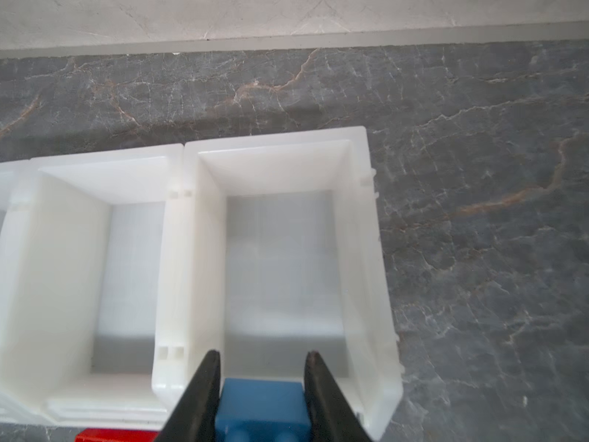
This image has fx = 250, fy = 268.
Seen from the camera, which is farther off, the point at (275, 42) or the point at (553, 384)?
point at (275, 42)
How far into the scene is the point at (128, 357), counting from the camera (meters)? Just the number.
0.197
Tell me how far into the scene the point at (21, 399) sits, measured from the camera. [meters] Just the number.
0.138
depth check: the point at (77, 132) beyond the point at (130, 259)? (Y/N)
Y
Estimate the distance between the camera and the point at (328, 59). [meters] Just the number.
0.271
